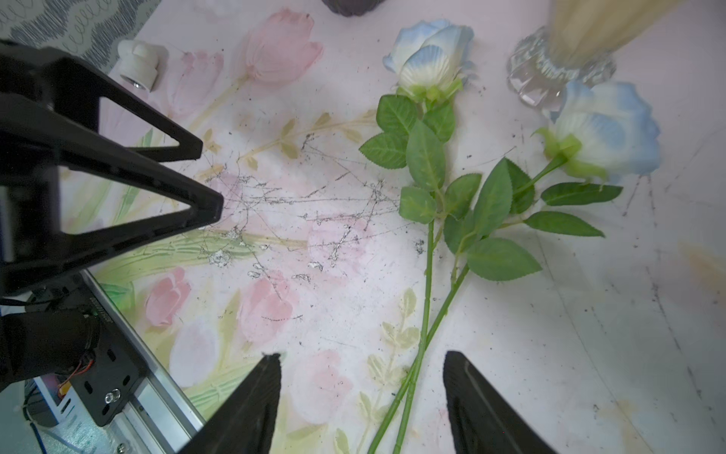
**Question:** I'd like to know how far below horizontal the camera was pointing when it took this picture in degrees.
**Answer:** 75°

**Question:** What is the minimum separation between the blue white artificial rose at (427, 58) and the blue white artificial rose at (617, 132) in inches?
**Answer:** 3.2 inches

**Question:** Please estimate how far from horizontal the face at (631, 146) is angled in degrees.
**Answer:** 40°

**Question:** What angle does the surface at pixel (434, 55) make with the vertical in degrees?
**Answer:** 51°

